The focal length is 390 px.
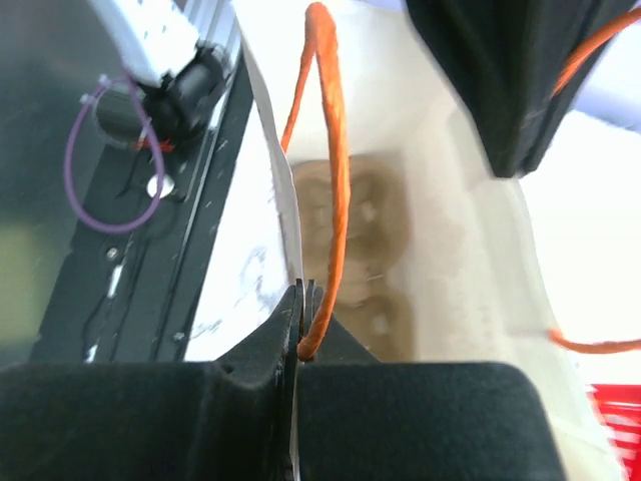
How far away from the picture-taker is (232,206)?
52.2 centimetres

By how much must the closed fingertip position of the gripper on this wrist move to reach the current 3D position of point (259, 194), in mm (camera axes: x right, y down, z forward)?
(-80, -84, 386)

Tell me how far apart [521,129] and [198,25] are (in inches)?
22.33

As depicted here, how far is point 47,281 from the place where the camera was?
449 millimetres

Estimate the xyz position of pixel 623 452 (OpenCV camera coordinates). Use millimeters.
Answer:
(276, 193, 358)

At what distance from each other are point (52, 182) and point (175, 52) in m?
0.236

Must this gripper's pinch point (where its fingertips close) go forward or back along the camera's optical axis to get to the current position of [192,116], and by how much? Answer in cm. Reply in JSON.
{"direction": "forward", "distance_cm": 26.7}

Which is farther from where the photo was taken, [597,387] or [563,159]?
[563,159]

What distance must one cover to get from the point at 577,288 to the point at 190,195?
0.620 meters

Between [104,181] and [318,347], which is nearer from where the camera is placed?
[318,347]

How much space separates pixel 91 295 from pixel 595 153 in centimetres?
84.0

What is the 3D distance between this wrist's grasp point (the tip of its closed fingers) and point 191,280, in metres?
0.380

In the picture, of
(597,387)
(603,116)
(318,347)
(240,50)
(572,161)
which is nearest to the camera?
(318,347)

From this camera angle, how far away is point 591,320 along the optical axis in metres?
0.635

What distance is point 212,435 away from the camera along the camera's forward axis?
3.5 cm

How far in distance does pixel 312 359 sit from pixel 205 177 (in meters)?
0.483

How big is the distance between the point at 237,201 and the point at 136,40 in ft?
0.737

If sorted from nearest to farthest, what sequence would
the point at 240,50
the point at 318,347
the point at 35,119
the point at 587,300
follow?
the point at 318,347 < the point at 35,119 < the point at 240,50 < the point at 587,300

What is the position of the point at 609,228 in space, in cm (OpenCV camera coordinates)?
(50.4, -2.4, 68.4)

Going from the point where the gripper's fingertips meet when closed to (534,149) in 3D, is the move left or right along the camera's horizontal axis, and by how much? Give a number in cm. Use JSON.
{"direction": "right", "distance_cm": 8.3}

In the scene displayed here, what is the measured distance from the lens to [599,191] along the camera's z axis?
27.35 inches

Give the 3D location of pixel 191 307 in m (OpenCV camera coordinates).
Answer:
(-0.163, 0.080, 0.487)

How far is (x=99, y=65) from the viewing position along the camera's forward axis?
512mm

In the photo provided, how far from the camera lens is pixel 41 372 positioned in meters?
0.034

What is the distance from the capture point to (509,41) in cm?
11.9

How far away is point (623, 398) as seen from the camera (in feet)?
1.286

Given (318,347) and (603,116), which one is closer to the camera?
(318,347)
